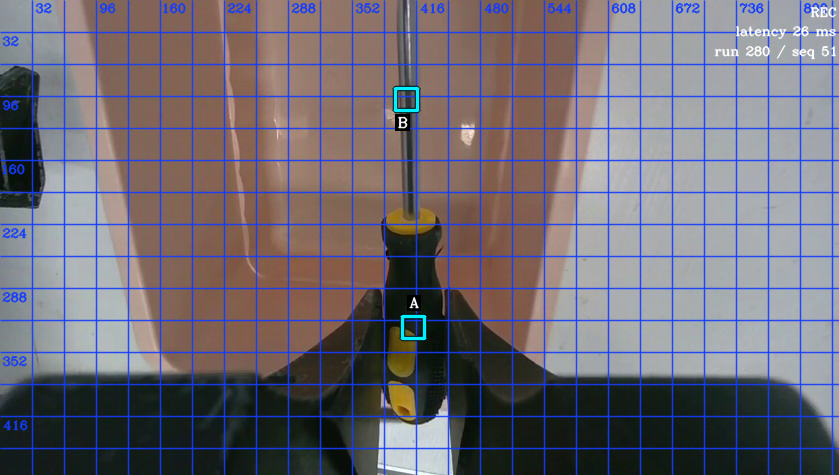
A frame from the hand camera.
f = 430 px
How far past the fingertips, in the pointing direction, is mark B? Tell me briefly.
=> Estimated 2.4 centimeters.
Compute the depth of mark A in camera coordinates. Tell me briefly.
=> It's 13.3 centimeters away.
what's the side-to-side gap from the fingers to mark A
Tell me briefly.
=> That's 0.1 centimeters left.
